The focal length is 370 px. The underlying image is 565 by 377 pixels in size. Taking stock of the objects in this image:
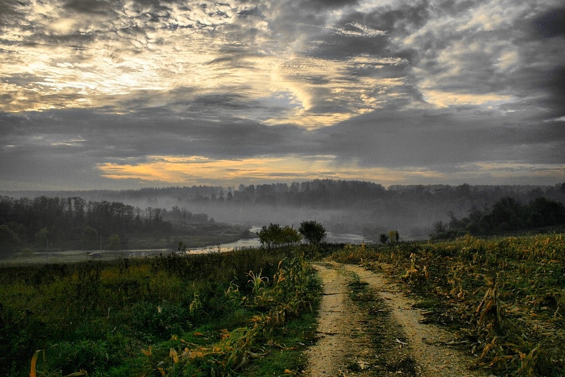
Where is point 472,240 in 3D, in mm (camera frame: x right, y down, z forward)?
(10538, 2884, 20562)

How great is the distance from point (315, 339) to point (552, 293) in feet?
20.7

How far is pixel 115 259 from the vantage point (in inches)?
878

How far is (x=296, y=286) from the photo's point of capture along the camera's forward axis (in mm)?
11602

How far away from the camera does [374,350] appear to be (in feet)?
22.0

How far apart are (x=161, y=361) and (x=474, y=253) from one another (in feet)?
42.3

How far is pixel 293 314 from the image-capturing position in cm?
930

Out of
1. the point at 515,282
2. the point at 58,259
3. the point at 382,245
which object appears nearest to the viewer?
the point at 515,282

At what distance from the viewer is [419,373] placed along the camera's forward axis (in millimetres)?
5707

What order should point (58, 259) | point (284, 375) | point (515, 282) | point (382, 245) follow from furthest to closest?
point (58, 259) → point (382, 245) → point (515, 282) → point (284, 375)

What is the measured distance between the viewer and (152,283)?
39.4ft

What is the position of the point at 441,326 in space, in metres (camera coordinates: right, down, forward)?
(3.43, 2.97, 7.96)

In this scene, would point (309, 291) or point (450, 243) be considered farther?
point (450, 243)

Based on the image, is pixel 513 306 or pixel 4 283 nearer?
pixel 513 306

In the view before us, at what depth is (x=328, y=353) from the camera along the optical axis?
670 centimetres

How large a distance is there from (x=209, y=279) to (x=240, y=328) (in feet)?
17.5

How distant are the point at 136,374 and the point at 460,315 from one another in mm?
6811

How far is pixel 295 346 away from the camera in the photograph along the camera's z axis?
7191 millimetres

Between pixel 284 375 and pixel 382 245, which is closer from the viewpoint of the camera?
pixel 284 375

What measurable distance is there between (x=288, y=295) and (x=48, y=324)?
19.7ft

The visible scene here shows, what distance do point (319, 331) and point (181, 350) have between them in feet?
9.50

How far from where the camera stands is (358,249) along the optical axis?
2388 cm

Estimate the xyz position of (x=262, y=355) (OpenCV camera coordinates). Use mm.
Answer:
(-362, 3082, 6840)
